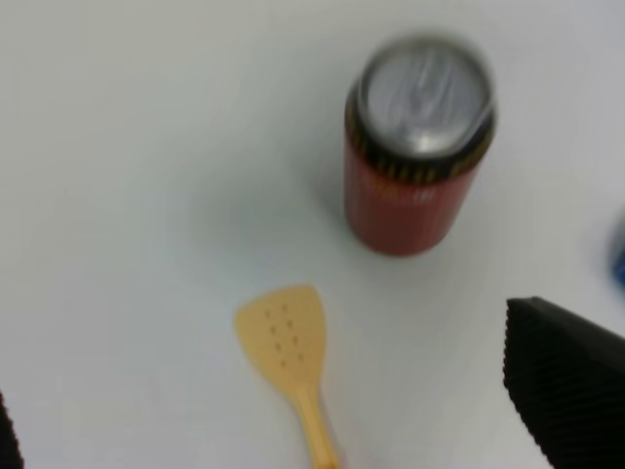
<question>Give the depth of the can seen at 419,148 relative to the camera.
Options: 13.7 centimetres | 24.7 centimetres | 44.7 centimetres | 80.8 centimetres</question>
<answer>24.7 centimetres</answer>
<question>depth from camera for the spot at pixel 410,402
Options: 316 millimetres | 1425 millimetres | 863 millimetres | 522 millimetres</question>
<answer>316 millimetres</answer>
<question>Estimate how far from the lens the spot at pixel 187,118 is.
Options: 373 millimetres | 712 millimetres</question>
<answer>373 millimetres</answer>
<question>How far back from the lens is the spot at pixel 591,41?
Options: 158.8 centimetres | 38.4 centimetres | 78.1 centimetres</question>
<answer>38.4 centimetres</answer>
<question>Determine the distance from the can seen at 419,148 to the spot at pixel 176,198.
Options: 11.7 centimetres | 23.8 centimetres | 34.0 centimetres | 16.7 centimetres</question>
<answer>16.7 centimetres</answer>
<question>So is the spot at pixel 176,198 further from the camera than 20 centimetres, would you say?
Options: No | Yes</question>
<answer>Yes</answer>
